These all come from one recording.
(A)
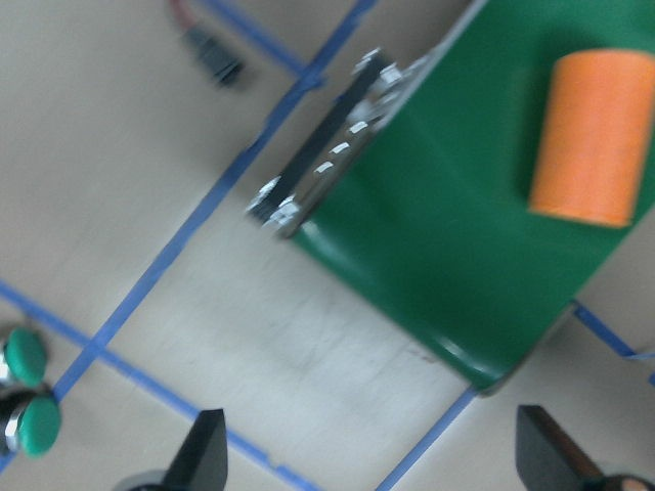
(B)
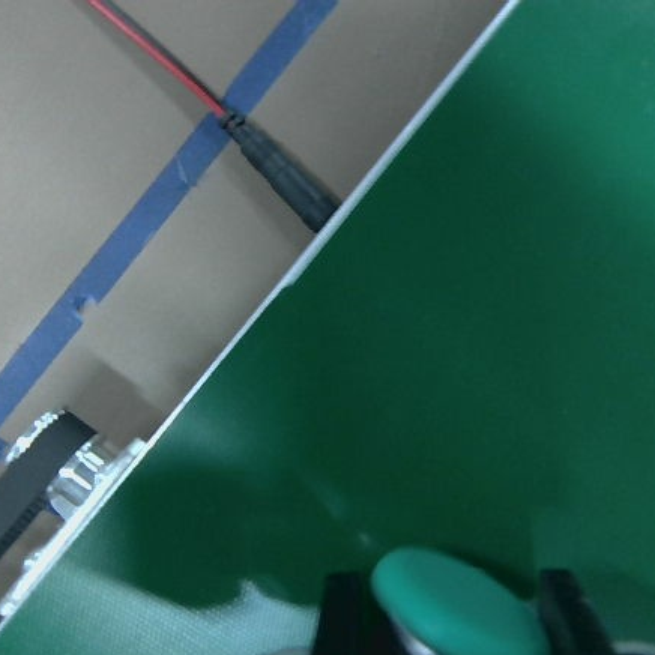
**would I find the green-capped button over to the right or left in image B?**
right

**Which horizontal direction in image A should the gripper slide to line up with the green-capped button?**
left

